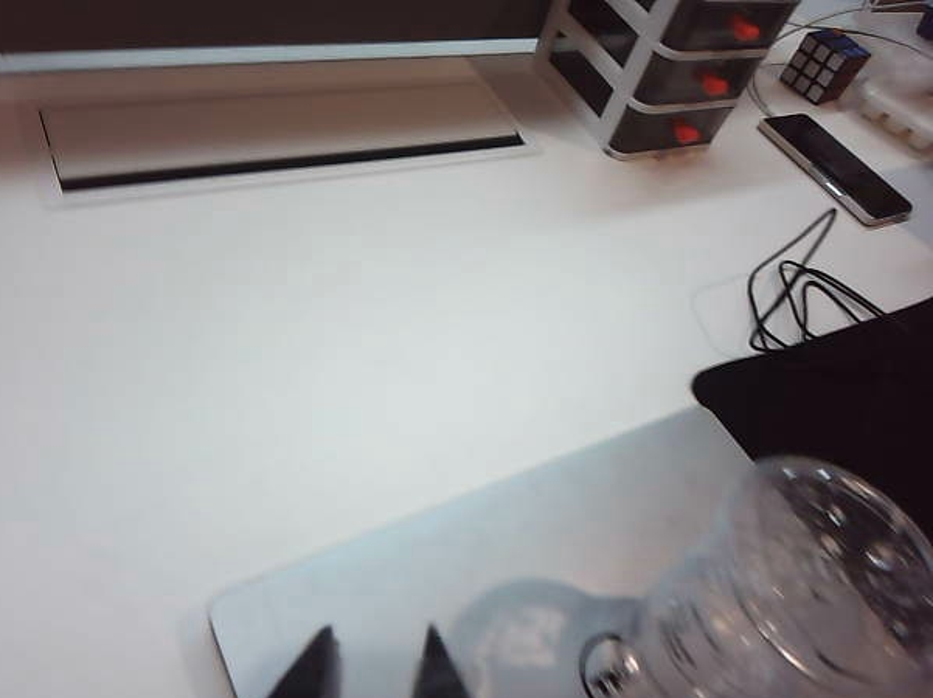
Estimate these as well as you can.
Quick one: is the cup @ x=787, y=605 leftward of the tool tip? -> No
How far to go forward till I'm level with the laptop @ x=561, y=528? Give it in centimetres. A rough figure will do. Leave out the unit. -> 23
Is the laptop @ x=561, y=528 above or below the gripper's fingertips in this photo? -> Above
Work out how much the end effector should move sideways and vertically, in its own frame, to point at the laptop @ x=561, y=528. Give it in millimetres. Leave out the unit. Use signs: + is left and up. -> -67, -175
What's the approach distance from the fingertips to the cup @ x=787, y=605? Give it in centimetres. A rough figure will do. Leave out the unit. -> 11
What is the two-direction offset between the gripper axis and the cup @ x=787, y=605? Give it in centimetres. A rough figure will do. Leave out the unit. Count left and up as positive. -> -12, -10
